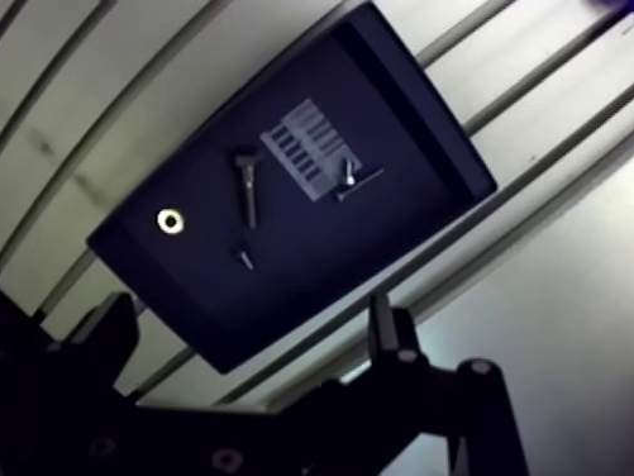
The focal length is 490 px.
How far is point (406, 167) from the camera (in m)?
0.277
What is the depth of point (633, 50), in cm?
25.2
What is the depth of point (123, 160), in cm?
27.3
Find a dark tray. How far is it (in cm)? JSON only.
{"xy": [343, 103], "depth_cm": 25.9}
